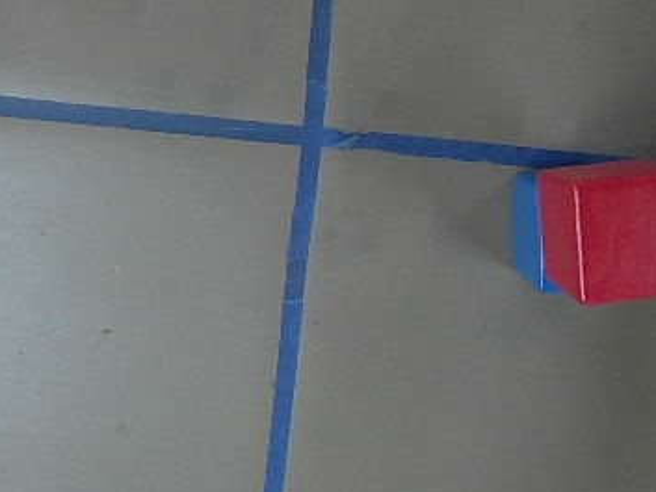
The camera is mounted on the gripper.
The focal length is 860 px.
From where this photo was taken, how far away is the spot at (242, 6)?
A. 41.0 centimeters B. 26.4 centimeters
A. 41.0 centimeters
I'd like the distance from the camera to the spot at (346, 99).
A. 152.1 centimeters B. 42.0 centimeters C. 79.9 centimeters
B. 42.0 centimeters
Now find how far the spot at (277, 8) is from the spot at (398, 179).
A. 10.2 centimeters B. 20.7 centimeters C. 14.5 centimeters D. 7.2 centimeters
A. 10.2 centimeters
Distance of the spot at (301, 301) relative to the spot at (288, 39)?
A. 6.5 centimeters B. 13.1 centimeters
B. 13.1 centimeters
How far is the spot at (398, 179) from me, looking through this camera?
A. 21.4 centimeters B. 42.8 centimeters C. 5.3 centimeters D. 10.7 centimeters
B. 42.8 centimeters
